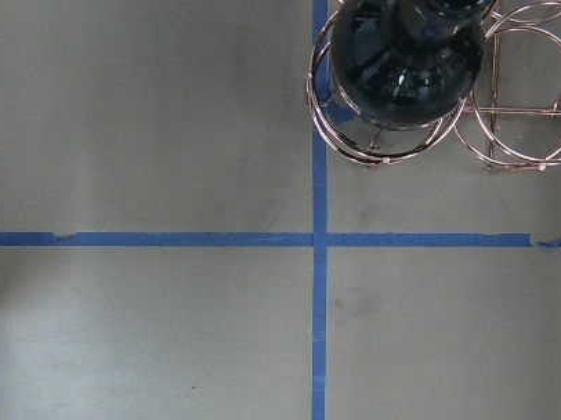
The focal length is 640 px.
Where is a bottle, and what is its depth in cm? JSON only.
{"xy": [405, 37], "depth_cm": 25.2}
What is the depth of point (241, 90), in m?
0.447
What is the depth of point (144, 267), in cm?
46.1
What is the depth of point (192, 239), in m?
0.460
